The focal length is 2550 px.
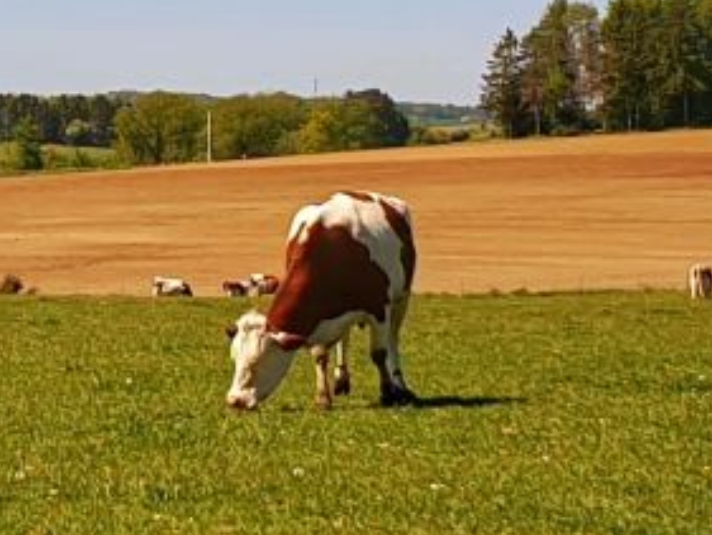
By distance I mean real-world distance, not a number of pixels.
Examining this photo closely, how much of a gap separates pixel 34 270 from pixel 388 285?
58.7 m

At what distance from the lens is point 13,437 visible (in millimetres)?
16872

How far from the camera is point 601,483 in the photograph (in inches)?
555

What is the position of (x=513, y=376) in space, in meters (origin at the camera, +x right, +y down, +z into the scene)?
(1.32, 0.96, 23.19)

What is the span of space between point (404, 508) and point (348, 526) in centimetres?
89

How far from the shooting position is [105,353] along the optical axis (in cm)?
2703

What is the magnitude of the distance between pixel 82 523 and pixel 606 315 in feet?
87.0

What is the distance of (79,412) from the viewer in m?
18.9

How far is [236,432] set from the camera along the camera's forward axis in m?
17.1

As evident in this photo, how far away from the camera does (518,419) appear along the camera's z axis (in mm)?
18191

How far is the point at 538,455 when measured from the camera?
51.0ft

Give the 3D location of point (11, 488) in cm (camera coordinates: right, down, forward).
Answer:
(-188, 120, 1372)

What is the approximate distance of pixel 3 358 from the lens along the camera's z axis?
25.6m

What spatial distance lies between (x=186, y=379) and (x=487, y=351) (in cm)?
569

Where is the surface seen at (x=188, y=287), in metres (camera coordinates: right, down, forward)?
(-4.03, 0.48, 60.00)

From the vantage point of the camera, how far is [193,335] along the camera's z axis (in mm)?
31898

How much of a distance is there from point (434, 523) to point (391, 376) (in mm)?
7557
